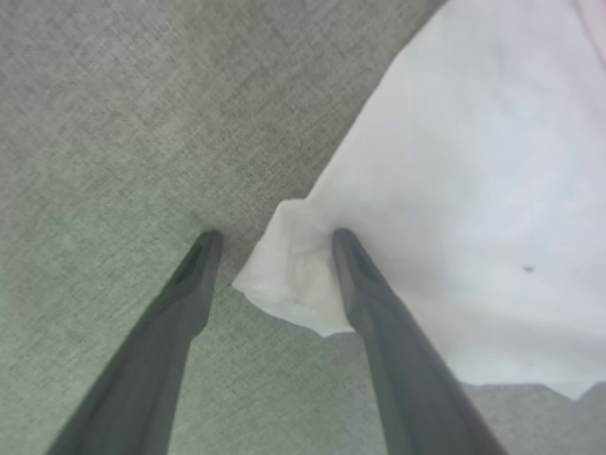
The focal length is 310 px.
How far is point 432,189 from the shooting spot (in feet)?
0.316

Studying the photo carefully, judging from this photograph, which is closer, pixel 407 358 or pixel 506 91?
pixel 407 358

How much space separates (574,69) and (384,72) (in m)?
0.056

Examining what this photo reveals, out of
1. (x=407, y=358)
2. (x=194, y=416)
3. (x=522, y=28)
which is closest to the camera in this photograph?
(x=407, y=358)

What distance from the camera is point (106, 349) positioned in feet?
0.357

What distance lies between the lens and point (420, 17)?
8.5 cm

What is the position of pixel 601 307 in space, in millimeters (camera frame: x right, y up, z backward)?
(104, -28, -107)

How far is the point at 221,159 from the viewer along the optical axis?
0.305 ft

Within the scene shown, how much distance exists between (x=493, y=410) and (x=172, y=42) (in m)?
0.168

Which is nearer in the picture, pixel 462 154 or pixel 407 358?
pixel 407 358

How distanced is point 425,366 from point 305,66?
8.1 centimetres

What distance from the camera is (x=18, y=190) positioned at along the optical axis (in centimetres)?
9.1

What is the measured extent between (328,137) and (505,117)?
0.053 meters

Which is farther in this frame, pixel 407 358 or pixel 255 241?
pixel 255 241

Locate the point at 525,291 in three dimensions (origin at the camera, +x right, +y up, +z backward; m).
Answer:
(0.076, -0.022, -0.107)

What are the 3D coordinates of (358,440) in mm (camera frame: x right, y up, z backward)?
(22, -84, -122)

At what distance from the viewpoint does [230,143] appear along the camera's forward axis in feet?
0.301

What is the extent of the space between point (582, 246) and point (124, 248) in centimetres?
15.1

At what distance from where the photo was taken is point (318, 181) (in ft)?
0.316

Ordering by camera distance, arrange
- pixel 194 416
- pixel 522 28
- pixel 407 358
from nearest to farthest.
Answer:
1. pixel 407 358
2. pixel 522 28
3. pixel 194 416

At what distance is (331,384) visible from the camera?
0.116m

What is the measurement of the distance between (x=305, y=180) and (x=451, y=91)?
50mm

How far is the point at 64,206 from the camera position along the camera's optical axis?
93 millimetres
